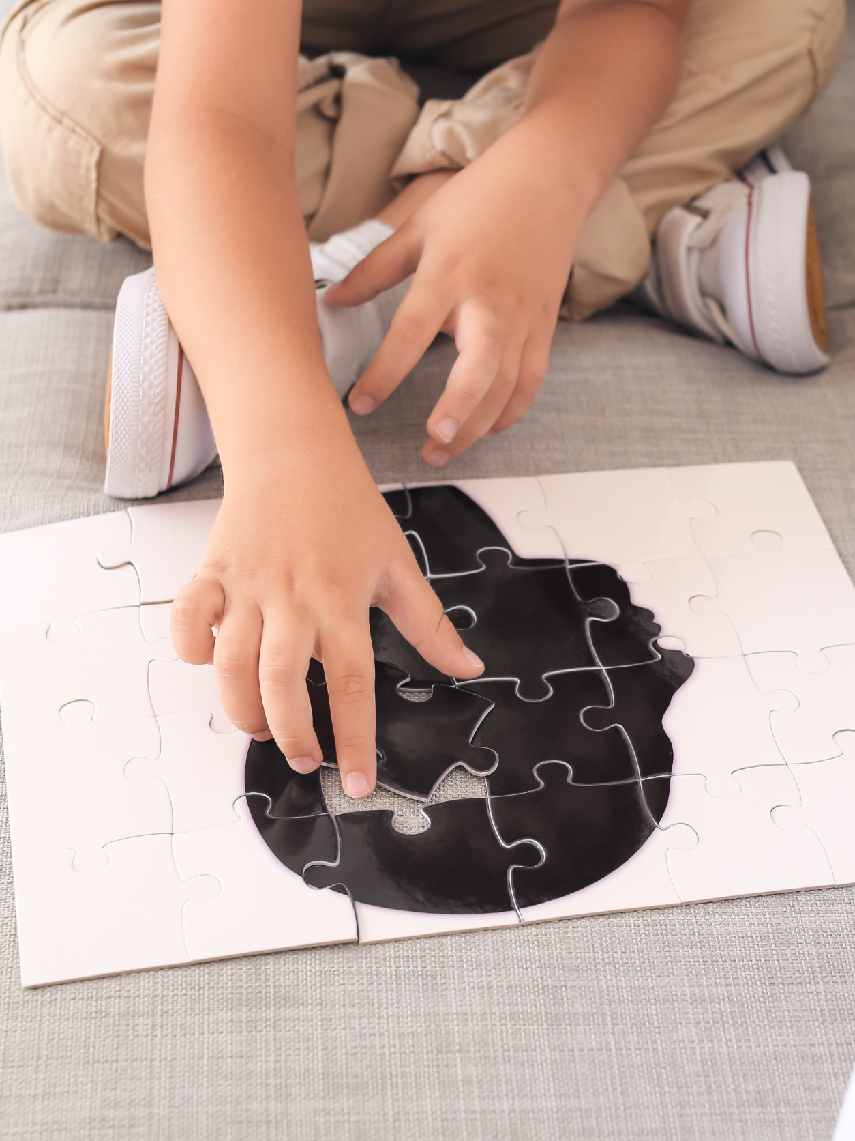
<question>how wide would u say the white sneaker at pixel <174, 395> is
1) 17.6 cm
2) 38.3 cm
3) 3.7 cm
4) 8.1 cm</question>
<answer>4</answer>
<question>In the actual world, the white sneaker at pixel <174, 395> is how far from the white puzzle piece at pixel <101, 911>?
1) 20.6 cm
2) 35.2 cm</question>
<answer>1</answer>
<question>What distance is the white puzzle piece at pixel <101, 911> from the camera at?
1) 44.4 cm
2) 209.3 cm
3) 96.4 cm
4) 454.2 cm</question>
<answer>1</answer>
